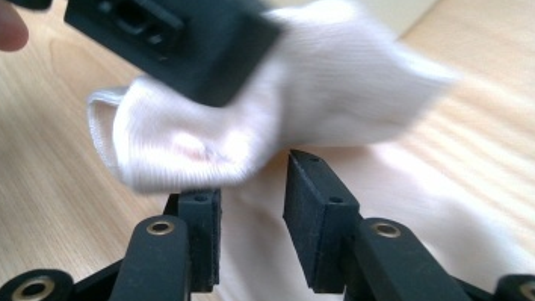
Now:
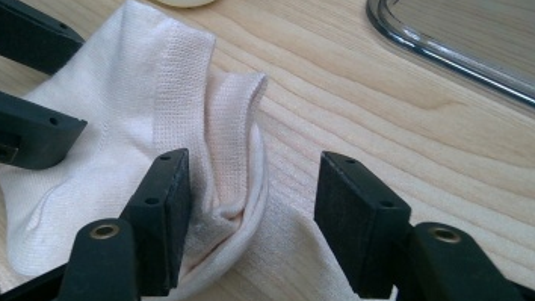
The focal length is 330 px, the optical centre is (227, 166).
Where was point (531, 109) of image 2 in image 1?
out of view
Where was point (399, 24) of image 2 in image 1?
out of view
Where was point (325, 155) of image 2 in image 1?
on the gripper
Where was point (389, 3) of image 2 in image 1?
out of view
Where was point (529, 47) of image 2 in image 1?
out of view
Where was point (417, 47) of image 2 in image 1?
out of view
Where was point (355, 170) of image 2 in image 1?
on the gripper
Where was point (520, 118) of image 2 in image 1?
out of view
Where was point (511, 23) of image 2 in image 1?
out of view
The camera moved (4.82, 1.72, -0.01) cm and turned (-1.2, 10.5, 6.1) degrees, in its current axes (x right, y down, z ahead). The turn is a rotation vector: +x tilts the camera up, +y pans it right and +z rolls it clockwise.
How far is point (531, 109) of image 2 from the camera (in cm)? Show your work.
Match in image 1: out of view, so can't triangulate
Estimated depth ≈ 13.8 cm
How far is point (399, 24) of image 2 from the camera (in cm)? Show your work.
Match in image 1: out of view, so can't triangulate
Estimated depth ≈ 16.2 cm
